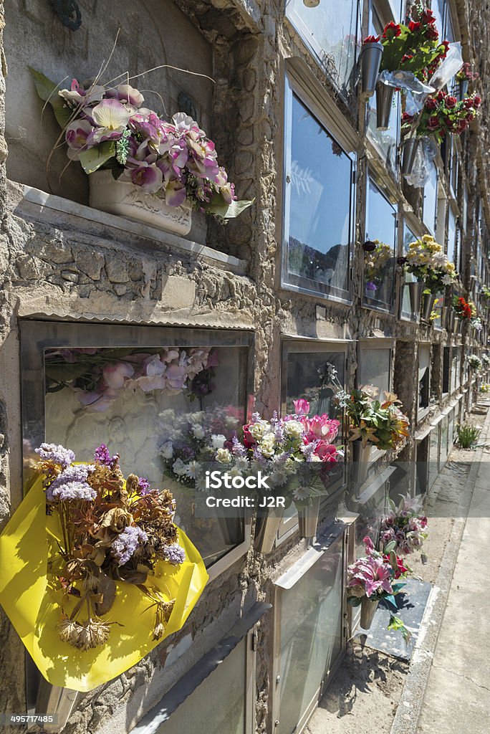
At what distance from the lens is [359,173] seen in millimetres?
3582

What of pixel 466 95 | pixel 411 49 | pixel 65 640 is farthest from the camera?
pixel 466 95

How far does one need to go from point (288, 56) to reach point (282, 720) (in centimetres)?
374

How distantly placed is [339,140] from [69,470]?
286 centimetres

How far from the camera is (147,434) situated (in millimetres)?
1718

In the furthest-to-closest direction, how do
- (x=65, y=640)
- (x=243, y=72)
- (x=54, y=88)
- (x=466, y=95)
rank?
(x=466, y=95)
(x=243, y=72)
(x=54, y=88)
(x=65, y=640)

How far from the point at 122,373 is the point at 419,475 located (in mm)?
6231

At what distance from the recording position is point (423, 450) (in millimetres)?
6934

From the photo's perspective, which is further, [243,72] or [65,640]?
[243,72]

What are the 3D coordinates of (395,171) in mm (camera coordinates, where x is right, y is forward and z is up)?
(1516, 4645, 1972)

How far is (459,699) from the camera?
3.30 meters

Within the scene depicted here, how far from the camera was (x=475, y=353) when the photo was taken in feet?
51.3

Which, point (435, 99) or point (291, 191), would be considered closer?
point (291, 191)

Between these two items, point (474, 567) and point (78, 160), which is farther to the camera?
point (474, 567)

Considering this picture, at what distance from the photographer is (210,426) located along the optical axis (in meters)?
2.03

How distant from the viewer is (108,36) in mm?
1534

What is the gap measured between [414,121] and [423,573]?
4.74 metres

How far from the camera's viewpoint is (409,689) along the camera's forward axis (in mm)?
3371

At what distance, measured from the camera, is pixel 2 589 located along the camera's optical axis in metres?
1.01

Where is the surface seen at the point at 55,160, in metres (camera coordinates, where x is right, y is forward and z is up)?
(-0.56, 1.35, 0.61)

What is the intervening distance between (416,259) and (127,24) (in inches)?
152

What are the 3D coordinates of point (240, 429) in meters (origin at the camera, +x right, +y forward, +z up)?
(-0.02, 2.12, -0.29)

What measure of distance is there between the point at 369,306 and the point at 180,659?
2.93 m
